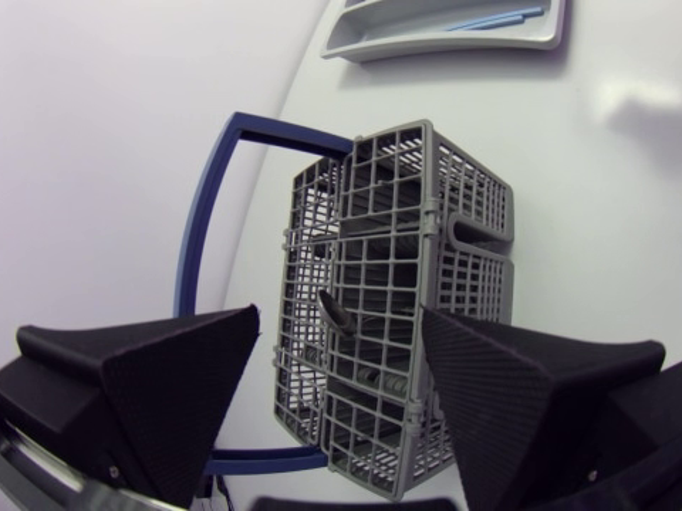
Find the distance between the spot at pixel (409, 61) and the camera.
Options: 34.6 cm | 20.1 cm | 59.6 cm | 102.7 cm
34.6 cm
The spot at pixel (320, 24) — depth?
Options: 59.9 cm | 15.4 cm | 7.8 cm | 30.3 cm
59.9 cm
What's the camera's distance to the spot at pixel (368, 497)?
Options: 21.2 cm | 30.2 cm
30.2 cm
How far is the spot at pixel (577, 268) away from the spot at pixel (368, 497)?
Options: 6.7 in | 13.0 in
13.0 in
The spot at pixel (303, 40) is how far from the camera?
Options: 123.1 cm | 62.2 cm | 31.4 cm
62.2 cm
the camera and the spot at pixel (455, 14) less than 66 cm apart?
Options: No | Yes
Yes
